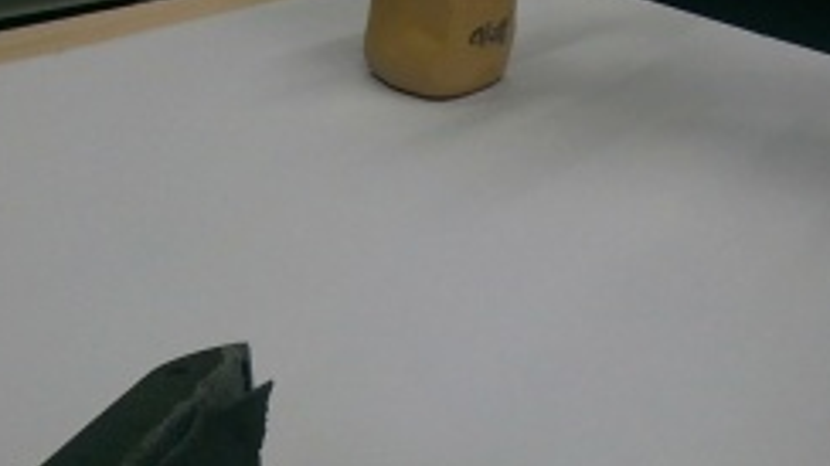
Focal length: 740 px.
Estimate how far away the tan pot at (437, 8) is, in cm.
38.3
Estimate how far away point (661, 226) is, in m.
0.323
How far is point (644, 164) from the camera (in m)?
0.366
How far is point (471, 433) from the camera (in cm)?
22.0
